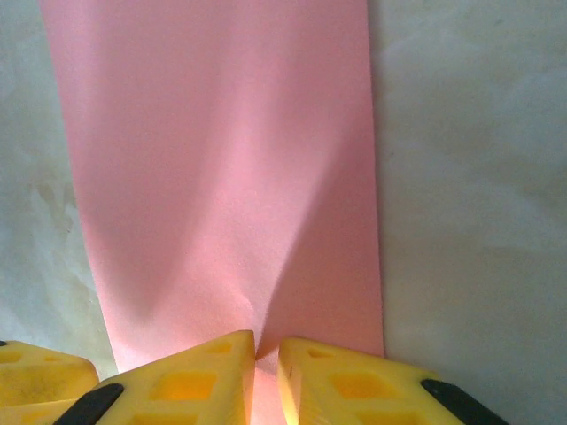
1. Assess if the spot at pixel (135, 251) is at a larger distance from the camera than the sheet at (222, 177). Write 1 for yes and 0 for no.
1
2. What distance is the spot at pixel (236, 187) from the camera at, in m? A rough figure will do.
The camera is 0.08 m from the spot at pixel (236, 187).
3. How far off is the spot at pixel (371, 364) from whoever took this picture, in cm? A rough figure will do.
It's about 7 cm away.
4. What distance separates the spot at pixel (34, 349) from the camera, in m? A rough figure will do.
The spot at pixel (34, 349) sits about 0.12 m away.
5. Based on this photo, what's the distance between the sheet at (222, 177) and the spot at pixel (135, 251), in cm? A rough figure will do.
Looks like 4 cm.
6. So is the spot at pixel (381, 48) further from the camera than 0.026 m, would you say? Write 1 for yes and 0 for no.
1
